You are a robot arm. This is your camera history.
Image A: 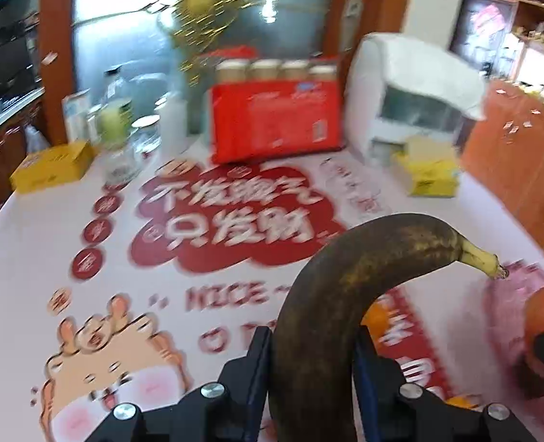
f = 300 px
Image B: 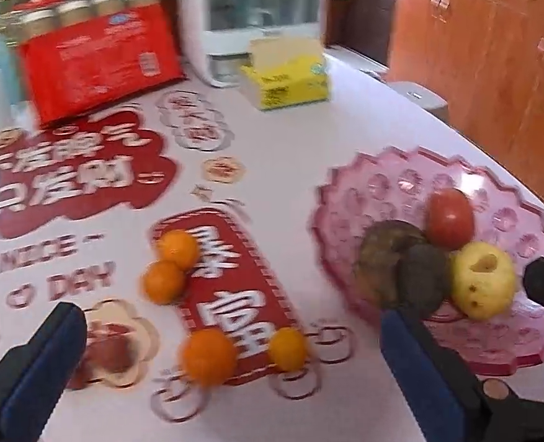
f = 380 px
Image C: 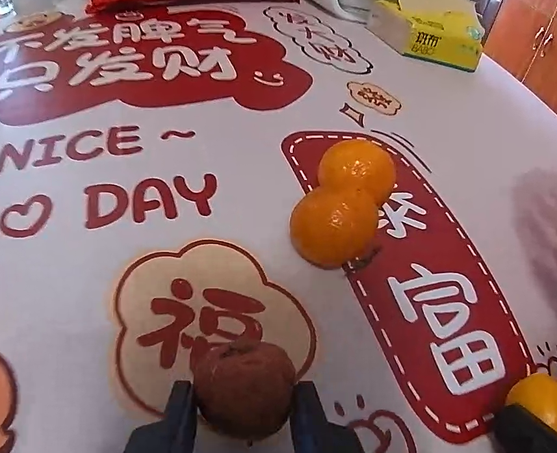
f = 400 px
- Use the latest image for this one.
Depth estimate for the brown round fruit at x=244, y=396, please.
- 9.6 cm
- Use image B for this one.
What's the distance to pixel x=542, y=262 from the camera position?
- 13.3 cm
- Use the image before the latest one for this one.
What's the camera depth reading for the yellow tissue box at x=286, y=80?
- 59.3 cm
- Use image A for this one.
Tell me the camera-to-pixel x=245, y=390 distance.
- 7.5 cm
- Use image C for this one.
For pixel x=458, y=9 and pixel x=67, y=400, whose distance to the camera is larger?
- pixel x=458, y=9
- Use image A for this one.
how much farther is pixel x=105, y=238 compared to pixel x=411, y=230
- 27.6 cm
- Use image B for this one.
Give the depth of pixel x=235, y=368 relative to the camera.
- 27.3 cm
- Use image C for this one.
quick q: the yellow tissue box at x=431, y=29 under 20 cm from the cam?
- no
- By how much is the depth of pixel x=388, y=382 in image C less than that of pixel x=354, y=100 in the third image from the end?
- 45.6 cm
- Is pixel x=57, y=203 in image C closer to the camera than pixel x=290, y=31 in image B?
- yes
